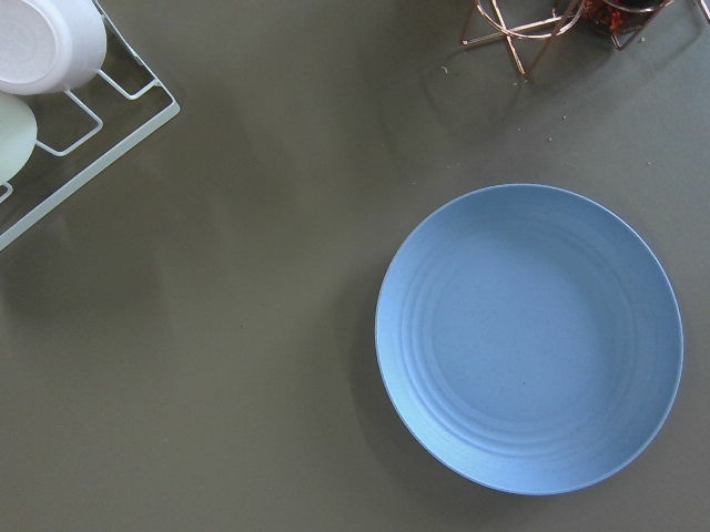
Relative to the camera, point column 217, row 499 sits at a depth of 378 millimetres.
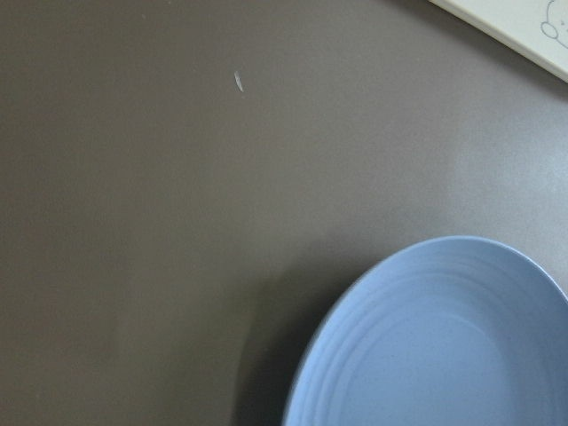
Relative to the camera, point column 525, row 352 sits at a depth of 272 millimetres.
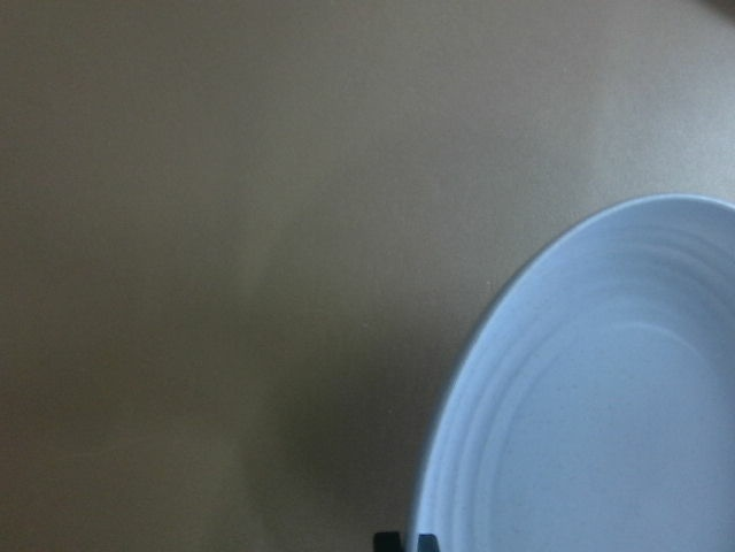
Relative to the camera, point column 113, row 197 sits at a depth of 183 millimetres.
